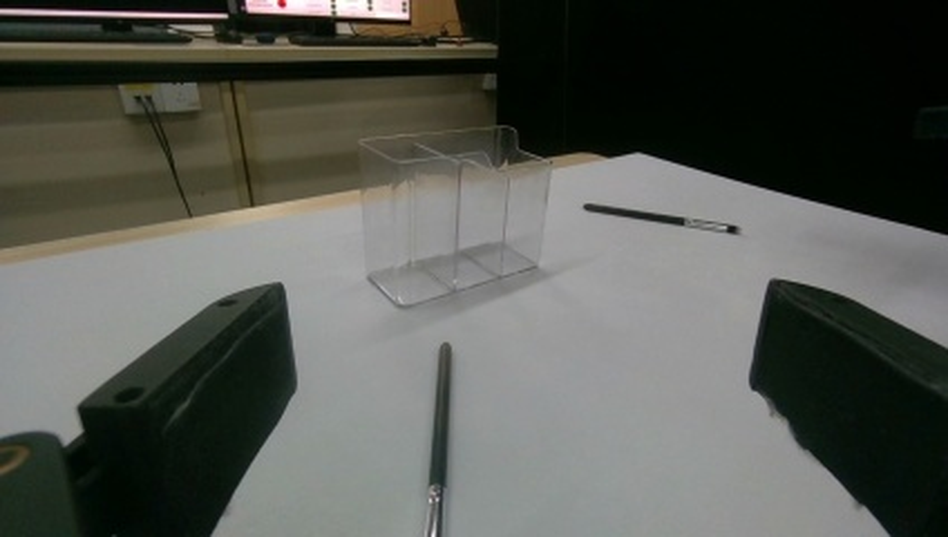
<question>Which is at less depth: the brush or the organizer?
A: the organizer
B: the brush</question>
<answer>B: the brush</answer>
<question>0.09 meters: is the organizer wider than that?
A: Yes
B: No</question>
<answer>A: Yes</answer>
